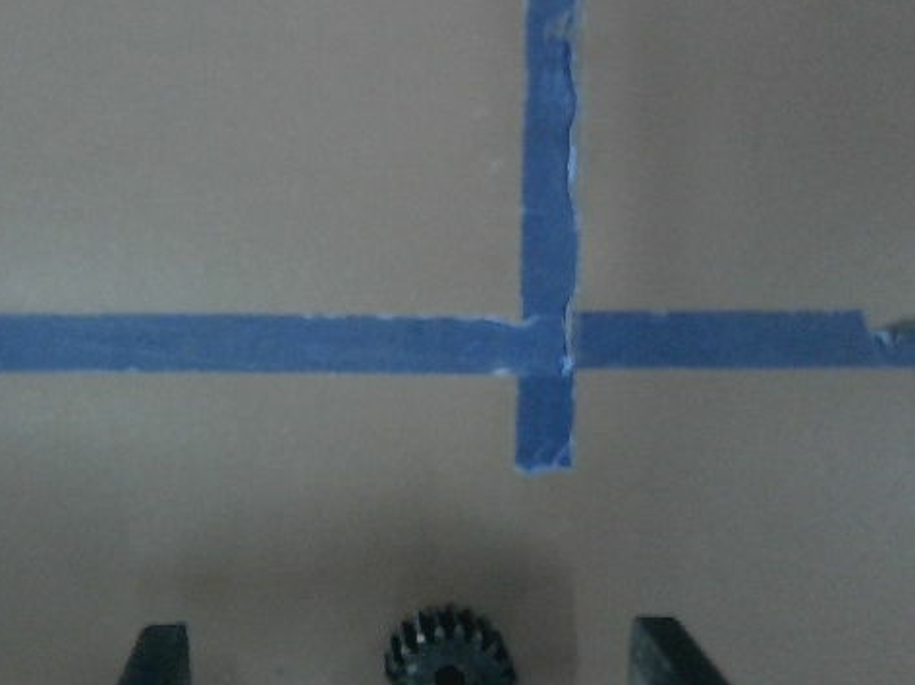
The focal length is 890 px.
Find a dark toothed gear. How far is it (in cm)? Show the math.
Pixel: (448, 660)
Edges: (391, 684), (512, 671)
Span in pixels = √((512 − 391)² + (684 − 671)²) = 122 px
Real span ≈ 2.0 cm
Depth = focal length × real span / span in pixels = 890 × 2.0 / 122 = 14.6 cm
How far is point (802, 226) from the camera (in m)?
0.15
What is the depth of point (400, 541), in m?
0.16
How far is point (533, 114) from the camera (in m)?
0.15
